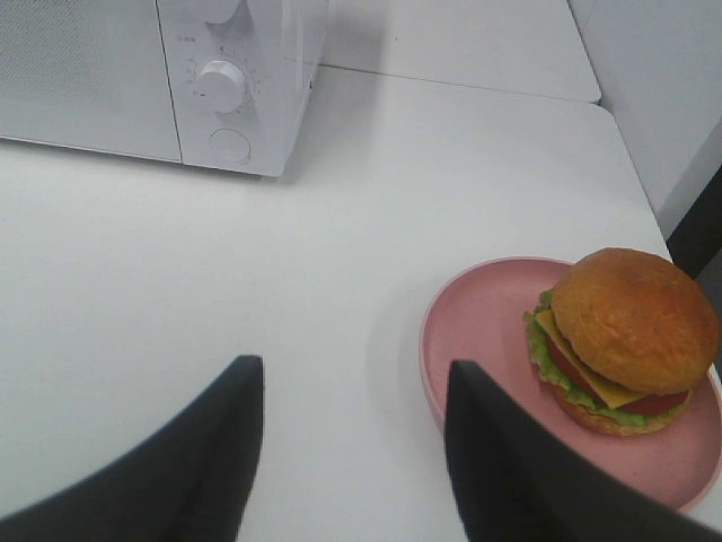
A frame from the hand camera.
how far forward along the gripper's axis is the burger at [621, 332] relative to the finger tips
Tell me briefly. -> 19.2 centimetres.
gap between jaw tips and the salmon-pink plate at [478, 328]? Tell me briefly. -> Something like 31.1 centimetres.
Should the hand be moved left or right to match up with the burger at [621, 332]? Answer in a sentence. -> Pretty sure it's right.
